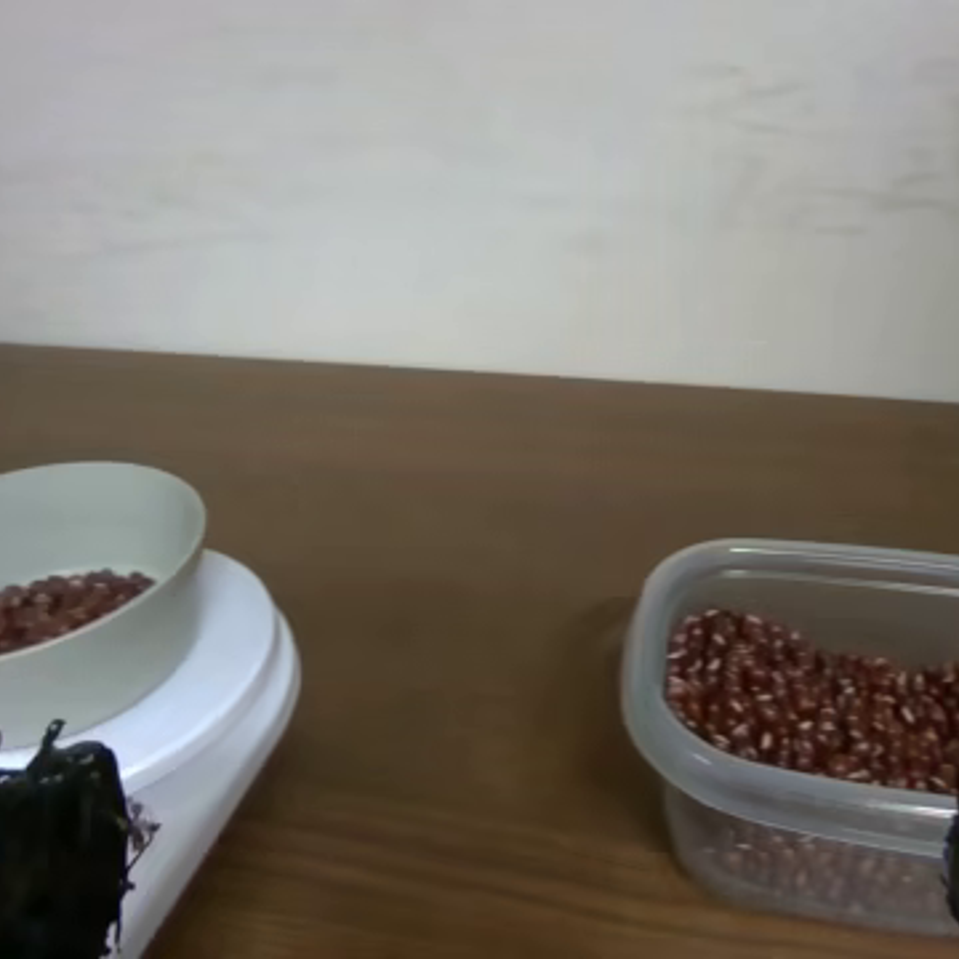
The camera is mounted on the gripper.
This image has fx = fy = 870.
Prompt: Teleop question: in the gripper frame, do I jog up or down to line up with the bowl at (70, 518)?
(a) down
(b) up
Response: (a) down

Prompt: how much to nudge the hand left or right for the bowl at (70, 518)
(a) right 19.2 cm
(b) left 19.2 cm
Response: (b) left 19.2 cm

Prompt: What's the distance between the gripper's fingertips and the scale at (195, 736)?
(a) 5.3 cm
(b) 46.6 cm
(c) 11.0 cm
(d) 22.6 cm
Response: (d) 22.6 cm

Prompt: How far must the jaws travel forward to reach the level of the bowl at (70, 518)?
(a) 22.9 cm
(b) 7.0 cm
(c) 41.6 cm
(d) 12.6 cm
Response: (a) 22.9 cm

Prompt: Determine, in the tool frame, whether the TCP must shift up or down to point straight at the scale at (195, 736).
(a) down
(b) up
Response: (a) down

